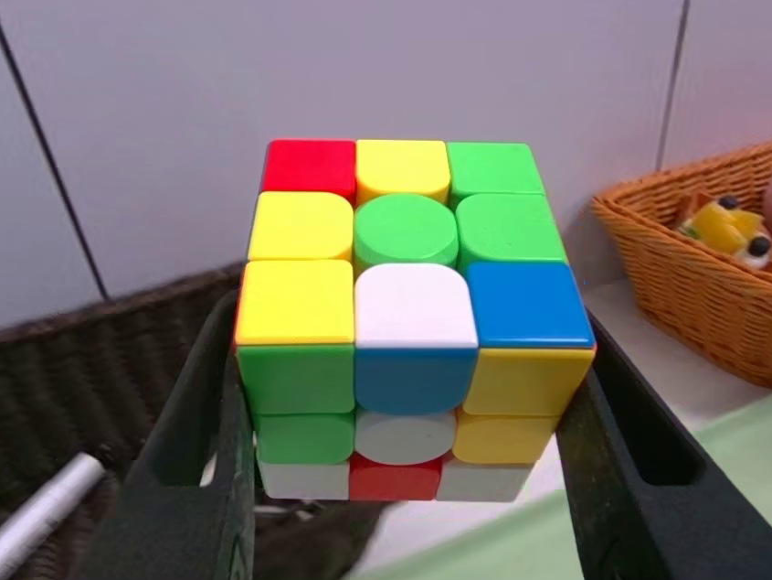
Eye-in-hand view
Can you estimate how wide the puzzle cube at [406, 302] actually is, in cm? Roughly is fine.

5

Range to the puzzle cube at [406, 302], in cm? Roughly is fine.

9

